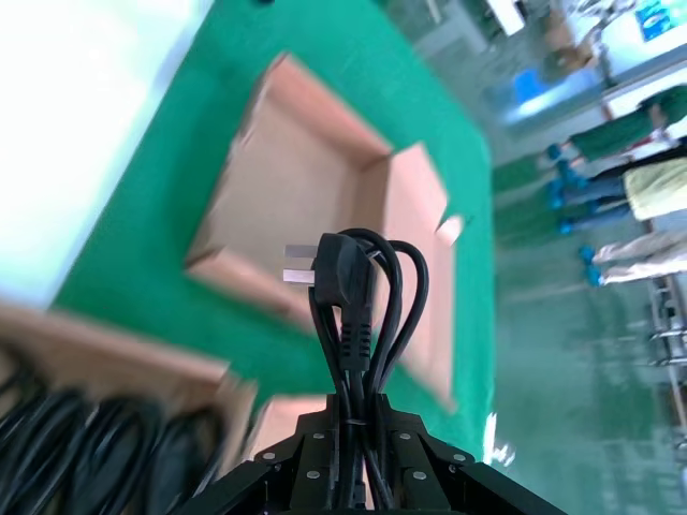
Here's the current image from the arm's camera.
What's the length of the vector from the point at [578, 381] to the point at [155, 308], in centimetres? 315.4 centimeters
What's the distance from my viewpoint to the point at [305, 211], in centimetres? 46.3 centimeters
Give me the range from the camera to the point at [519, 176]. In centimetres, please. 328.6 centimeters
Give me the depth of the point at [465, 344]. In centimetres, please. 61.9 centimeters
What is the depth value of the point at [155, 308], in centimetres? 32.4 centimeters
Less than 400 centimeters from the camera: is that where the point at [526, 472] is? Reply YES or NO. YES
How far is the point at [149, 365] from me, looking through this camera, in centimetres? 30.5 centimeters
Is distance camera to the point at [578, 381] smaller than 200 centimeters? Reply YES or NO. NO
